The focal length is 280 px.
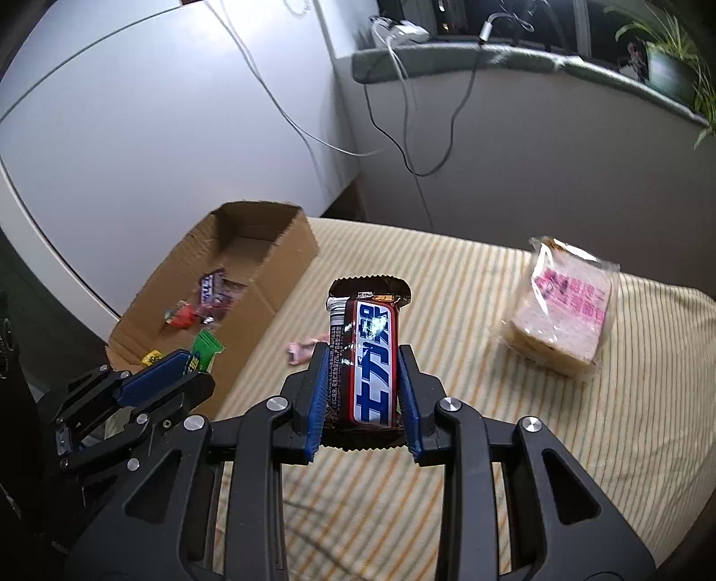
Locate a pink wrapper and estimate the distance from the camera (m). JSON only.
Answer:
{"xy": [304, 351], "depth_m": 0.240}

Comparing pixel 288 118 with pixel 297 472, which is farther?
pixel 288 118

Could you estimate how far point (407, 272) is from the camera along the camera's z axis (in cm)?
27.4

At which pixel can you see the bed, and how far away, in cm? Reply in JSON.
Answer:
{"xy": [492, 380], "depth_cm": 18.7}

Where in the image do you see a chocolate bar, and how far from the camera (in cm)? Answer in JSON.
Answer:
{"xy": [368, 357], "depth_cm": 10.7}

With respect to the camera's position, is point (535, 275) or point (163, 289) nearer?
point (535, 275)

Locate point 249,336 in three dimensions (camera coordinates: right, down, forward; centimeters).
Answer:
(-10.3, 5.2, 24.2)

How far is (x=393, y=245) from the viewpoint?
0.303m

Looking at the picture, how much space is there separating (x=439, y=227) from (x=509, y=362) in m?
0.551

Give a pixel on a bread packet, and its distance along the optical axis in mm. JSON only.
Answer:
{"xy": [568, 313], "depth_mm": 170}

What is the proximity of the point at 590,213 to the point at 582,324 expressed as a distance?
18.33 inches

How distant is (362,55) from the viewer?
0.433m

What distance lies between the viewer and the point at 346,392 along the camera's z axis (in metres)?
0.100

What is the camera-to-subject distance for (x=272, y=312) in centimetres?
26.9

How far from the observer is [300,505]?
15.0 centimetres

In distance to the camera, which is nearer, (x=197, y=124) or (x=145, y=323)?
(x=145, y=323)

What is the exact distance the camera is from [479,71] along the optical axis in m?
0.358

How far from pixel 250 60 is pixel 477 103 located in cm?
41.8

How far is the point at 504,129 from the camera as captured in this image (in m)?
0.425

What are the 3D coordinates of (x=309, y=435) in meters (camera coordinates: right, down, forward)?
(-0.014, 0.043, 0.068)

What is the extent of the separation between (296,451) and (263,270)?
0.196 meters
